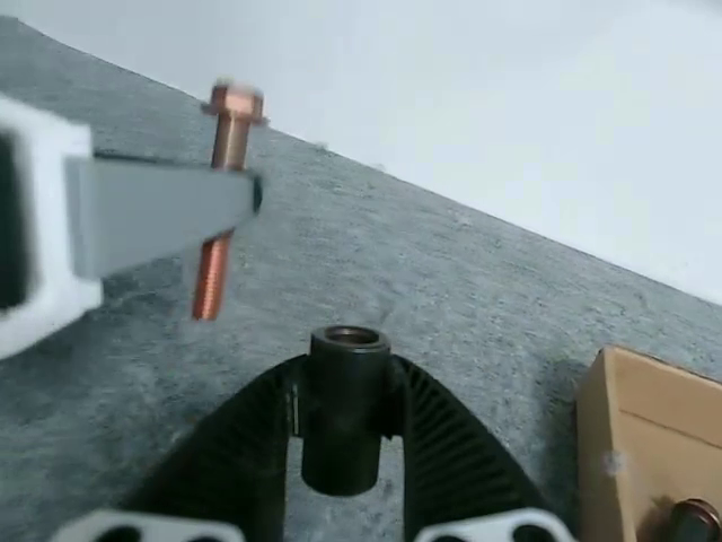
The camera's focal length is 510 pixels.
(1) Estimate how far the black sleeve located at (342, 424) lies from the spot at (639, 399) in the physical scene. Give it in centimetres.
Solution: 22.7
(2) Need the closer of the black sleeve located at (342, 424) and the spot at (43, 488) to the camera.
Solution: black sleeve located at (342, 424)
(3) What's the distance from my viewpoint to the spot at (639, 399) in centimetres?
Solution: 28.4
